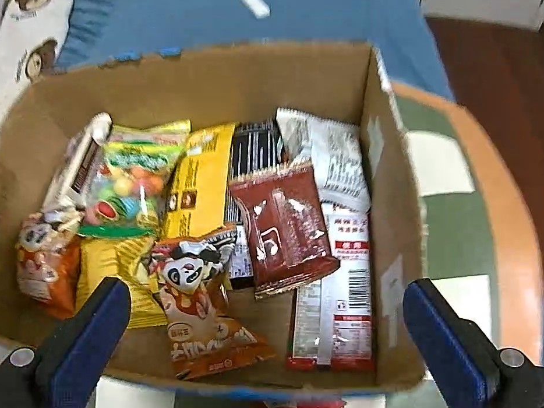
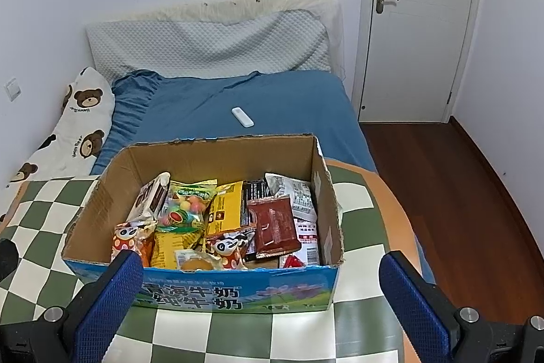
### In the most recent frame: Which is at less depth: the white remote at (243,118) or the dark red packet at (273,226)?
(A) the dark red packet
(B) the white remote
(A) the dark red packet

